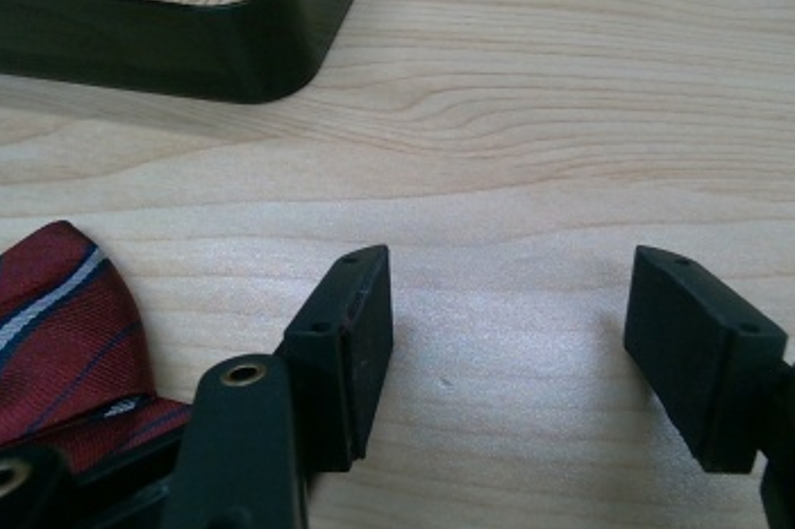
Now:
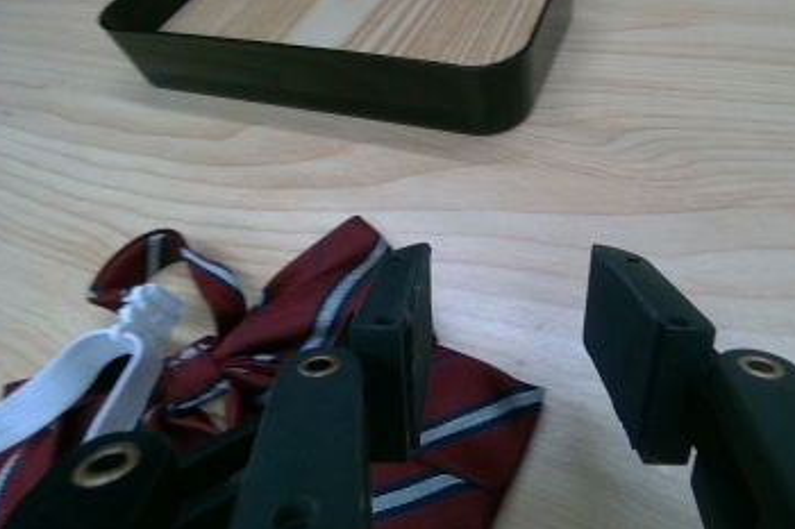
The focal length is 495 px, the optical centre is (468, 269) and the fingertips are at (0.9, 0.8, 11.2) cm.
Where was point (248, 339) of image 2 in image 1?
out of view
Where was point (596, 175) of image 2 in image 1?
[394, 148]
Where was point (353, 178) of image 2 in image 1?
[69, 167]
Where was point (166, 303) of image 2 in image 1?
out of view
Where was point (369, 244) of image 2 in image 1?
[77, 258]
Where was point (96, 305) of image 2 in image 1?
out of view
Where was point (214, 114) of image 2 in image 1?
out of view
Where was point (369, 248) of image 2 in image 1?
[75, 264]
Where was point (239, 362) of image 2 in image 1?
out of view
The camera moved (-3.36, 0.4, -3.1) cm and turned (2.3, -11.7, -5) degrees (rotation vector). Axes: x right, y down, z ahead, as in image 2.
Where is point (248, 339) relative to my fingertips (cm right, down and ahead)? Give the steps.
In image 1: out of view, so can't triangulate
Depth by eye ≈ 13.5 cm
Right of the camera = (x − centre x) × depth ÷ focal length = (248 − 468) × 13.5 ÷ 495 = -6.0 cm
Down from the camera = (y − centre y) × depth ÷ focal length = (339 − 269) × 13.5 ÷ 495 = 1.9 cm
From the fingertips = (right, down, depth) − fingertips = (-6.0, 1.9, 13.5) − (0.9, 0.8, 11.2) = (-6.9, 1.1, 2.3) cm
Is that point where the fingertips would close? no
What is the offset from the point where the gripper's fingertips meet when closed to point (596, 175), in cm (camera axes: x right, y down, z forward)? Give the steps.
In image 1: (394, 148)
Lens distortion: small
Without the rotation = (394, 148) rotated by (-2.3, 11.7, 5) degrees = (506, 168)
Disparity in x = 506 − 596 = -90 px
Pixels from centre = 506 − 468 = 38 px
Depth = (focal length × move right − pixels from centre × move ahead) ÷ disparity = (495 × (-3.36) − 38 × (-3.1)) ÷ (-90) = (-1663.2 − (-117.8)) ÷ (-90) = -1545.4 ÷ (-90) = 17.2 cm
Right of the camera = (x − centre x) × depth ÷ focal length = (596 − 468) × 17.2 ÷ 495 = 4.4 cm
Down from the camera = (y − centre y) × depth ÷ focal length = (175 − 269) × 17.2 ÷ 495 = -3.3 cm
From the fingertips = (right, down, depth) − fingertips = (4.4, -3.3, 17.2) − (0.9, 0.8, 11.2) = (3.5, -4.1, 6.0) cm
Is that point where the fingertips would close? no
